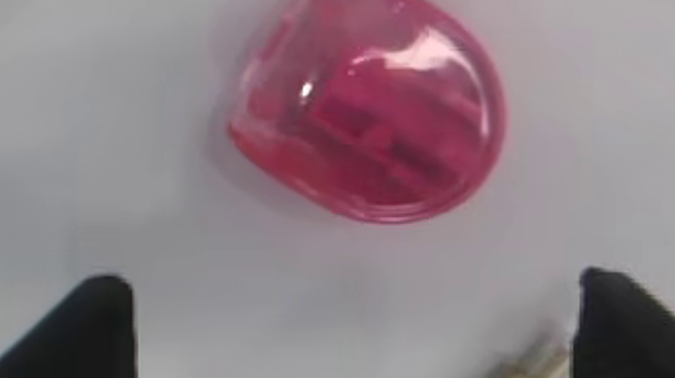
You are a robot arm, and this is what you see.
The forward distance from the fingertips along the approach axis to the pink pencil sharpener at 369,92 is 0.041 m.
